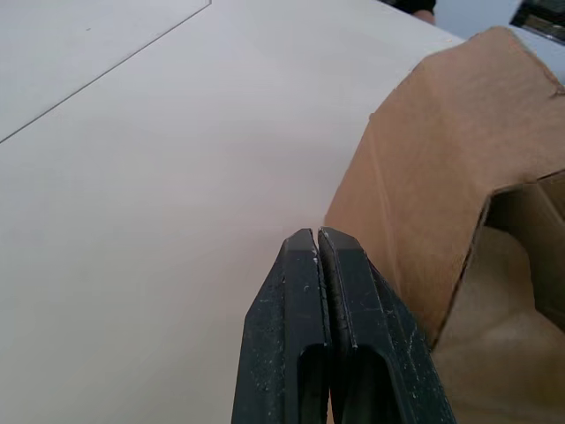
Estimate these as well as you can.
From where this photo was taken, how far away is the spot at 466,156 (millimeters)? Approx. 73mm
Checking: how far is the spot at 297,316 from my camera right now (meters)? Approx. 0.060m
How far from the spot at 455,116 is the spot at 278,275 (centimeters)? Approx. 5.6cm
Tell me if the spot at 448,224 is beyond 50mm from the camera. Yes
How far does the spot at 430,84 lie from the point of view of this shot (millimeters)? Approx. 97mm
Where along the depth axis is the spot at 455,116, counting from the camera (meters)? Approx. 0.083m
